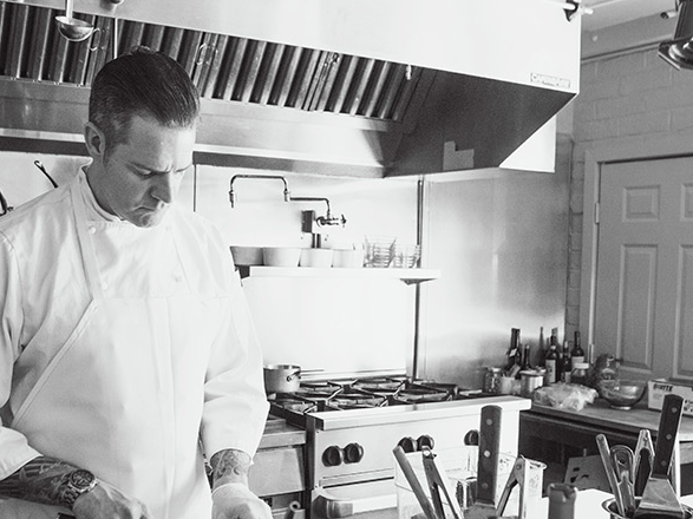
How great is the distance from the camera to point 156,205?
2046mm

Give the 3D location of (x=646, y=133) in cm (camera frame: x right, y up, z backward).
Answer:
(175, 73, -507)

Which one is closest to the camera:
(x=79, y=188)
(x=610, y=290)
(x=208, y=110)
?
(x=79, y=188)

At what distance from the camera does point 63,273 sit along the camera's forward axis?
2007 mm

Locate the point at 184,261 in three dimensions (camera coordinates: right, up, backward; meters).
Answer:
(-0.42, -0.01, -2.23)

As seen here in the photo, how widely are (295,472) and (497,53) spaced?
187cm

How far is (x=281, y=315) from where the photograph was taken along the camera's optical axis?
4.30m

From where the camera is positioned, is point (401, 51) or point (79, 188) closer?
point (79, 188)

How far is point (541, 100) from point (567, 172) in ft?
6.05

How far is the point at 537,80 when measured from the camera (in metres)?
3.62

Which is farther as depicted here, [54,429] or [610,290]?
[610,290]

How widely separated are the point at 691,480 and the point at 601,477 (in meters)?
0.62

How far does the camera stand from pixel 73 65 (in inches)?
140

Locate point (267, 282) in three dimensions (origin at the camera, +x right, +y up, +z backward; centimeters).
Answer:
(-39, -11, -426)

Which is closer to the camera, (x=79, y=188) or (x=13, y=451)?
(x=13, y=451)

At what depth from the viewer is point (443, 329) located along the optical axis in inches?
192

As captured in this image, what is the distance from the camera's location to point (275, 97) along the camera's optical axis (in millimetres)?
4064

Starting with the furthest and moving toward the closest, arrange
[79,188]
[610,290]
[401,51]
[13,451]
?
[610,290] → [401,51] → [79,188] → [13,451]

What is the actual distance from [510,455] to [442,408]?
180cm

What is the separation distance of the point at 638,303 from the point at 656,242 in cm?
38

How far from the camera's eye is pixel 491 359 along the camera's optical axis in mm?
5098

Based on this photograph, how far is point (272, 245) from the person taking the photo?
4258 millimetres

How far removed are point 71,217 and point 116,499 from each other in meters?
0.71
